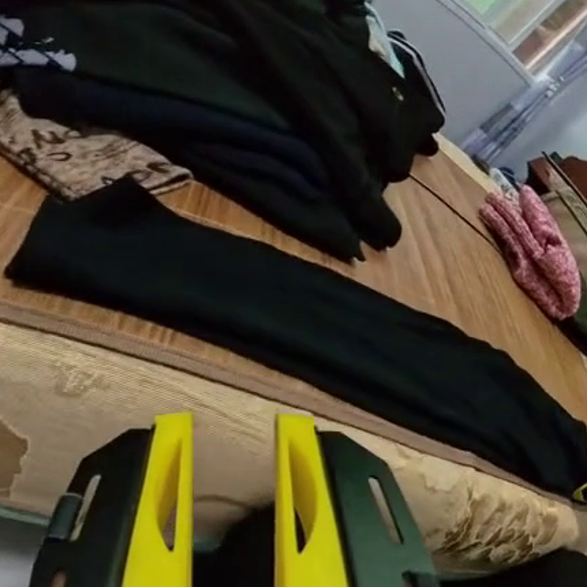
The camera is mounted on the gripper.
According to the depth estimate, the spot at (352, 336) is 393 millimetres from the camera.
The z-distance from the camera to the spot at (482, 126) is 2275 millimetres.
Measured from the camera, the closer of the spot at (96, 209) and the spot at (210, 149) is the spot at (96, 209).
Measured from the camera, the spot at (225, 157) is 432 millimetres away.
